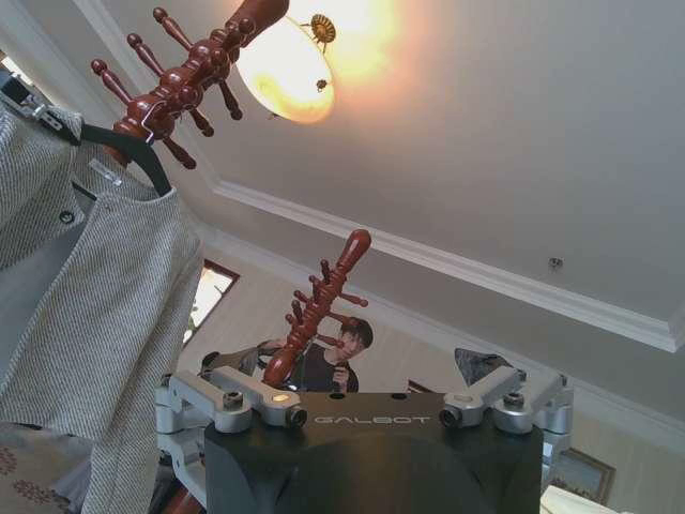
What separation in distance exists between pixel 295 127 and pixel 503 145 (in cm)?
141.8

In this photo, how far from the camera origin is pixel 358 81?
87.99 inches

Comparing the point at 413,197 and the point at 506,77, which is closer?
the point at 506,77

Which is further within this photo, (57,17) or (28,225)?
(57,17)

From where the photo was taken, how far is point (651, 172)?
1.74 metres

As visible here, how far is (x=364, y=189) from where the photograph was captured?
3.03 m

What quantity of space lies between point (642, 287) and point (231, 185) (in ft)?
11.55

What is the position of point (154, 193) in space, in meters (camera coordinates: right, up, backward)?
(-0.333, 0.122, -0.759)

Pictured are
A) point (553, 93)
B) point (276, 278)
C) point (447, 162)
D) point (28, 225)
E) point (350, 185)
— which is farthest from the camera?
point (276, 278)

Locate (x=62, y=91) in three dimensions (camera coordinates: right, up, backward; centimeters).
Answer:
(-246.2, 151.2, -371.7)

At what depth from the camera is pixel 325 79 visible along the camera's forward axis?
1786mm

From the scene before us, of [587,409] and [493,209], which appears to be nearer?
[493,209]

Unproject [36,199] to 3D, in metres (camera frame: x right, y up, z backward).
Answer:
(-0.436, 0.088, -0.603)

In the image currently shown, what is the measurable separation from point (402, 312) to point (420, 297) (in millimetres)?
476

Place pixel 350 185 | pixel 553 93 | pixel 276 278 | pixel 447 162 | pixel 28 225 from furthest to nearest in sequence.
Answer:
pixel 276 278 > pixel 350 185 > pixel 447 162 > pixel 553 93 > pixel 28 225

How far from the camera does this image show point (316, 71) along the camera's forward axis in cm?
176.7

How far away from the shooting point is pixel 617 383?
119.52 inches

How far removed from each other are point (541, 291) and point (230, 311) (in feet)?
10.57

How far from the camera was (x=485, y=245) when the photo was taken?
2788 mm

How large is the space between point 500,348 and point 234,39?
336.6 cm

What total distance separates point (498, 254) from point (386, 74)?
4.572 feet

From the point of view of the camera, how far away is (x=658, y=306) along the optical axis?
2355 millimetres

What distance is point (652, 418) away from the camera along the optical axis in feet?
10.07
